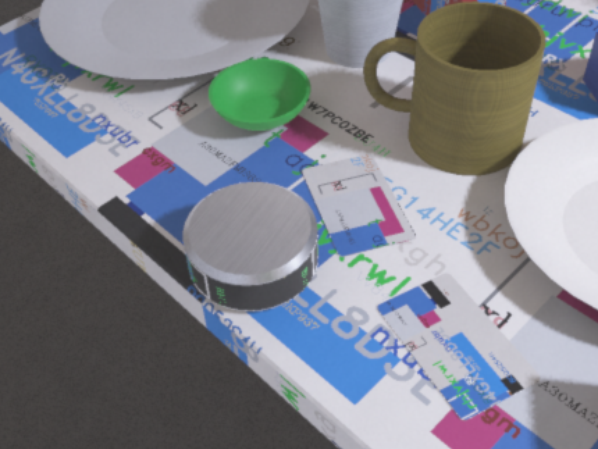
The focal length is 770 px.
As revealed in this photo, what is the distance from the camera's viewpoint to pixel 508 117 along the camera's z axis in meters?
0.516

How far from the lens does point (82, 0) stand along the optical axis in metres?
0.706

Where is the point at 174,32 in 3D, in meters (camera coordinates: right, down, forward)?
(-0.113, -0.174, 0.678)

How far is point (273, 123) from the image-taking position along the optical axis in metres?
0.564

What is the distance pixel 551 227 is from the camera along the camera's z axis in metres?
0.509

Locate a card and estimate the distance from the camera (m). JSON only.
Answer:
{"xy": [458, 345], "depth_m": 0.460}

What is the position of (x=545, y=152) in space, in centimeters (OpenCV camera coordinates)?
(16.9, -5.1, 53.8)

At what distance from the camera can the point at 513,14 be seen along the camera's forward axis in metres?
0.530

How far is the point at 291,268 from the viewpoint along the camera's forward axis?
0.461m

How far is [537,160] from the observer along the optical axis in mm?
533

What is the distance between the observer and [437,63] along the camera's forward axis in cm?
49.6
